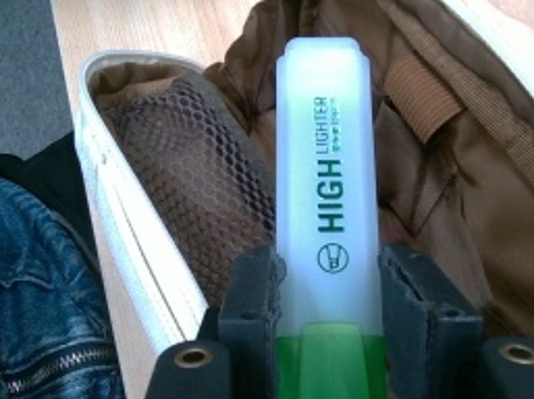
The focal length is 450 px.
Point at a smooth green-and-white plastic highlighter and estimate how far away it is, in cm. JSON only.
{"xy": [329, 346], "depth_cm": 8.4}
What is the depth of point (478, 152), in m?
0.130
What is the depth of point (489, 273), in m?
0.145
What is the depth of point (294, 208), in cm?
10.2
